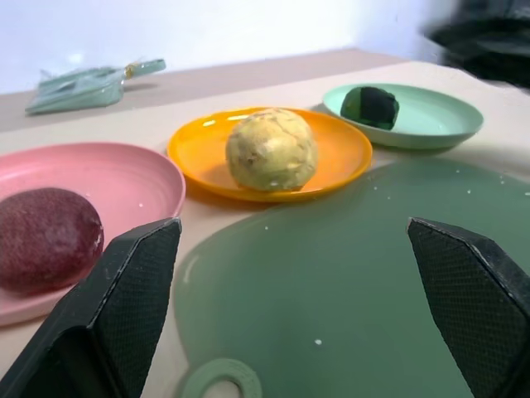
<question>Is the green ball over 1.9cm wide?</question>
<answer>yes</answer>
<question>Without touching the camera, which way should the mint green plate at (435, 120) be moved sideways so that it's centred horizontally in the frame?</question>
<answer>left</answer>
